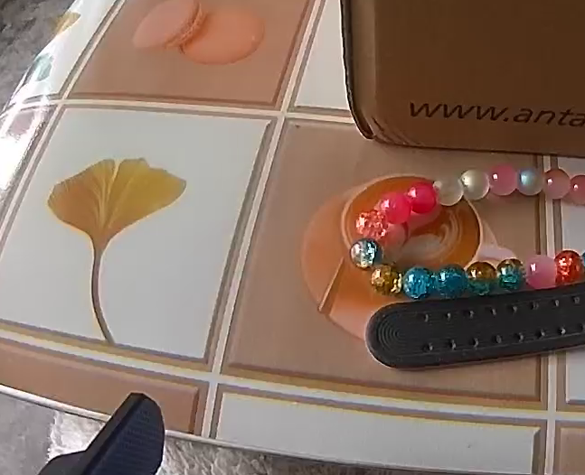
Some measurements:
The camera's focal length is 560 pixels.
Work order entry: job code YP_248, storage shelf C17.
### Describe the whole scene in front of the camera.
A string of colorful beads lies on a surface printed with a brown and white tile pattern, next to a black strap-like item with rows of small holes or bumps. A brown cardboard box with a partly visible web address stands behind them. A dark, rounded object pokes in at the lower left, and a grey textured surface shows beyond the table's edge.

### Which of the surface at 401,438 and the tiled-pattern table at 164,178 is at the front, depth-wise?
surface at 401,438

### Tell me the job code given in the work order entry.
The job code is YP_248.

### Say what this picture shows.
It shows a beaded string, a black strap-like item and a cardboard box on a table covered in printed tile-like squares.

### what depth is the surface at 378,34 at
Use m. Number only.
0.146

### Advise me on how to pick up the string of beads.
Grip it gently and lift it slowly so the string doesn't snap or snag on anything nearby.

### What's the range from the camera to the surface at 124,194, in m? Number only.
0.195

